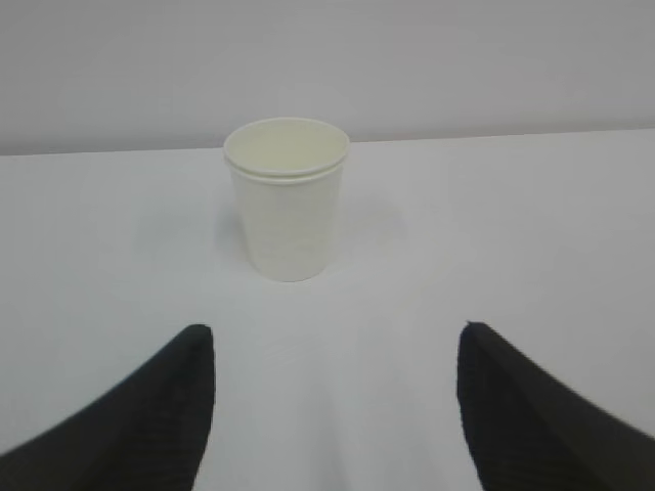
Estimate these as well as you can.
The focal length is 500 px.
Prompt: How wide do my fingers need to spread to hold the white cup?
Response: 58mm.

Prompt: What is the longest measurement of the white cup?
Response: 103mm.

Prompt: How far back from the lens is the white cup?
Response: 312mm.

